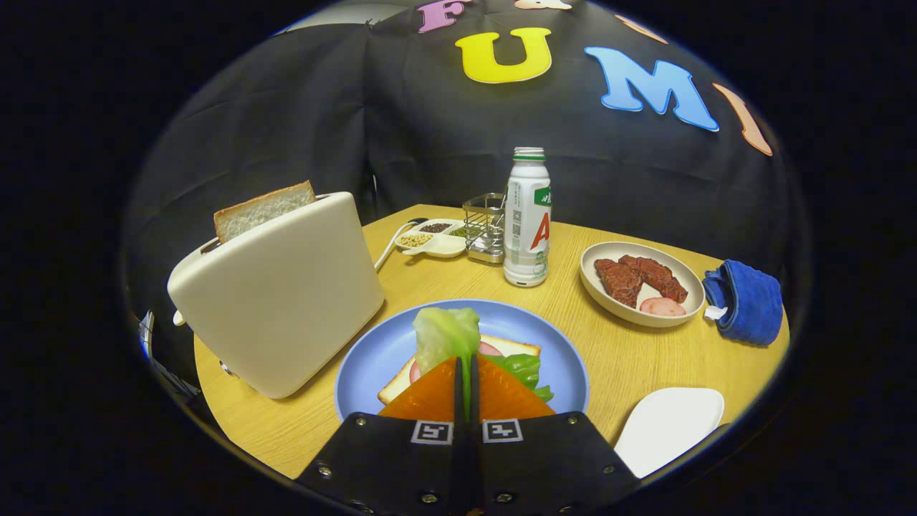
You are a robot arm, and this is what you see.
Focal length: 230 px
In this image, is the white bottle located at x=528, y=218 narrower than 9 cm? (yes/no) Yes
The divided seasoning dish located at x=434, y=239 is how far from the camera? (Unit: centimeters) 44.7 cm
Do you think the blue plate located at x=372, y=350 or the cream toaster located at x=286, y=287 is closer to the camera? The cream toaster
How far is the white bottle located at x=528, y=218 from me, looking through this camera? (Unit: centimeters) 26.7 cm
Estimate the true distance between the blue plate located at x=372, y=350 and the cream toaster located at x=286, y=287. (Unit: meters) 0.109 m
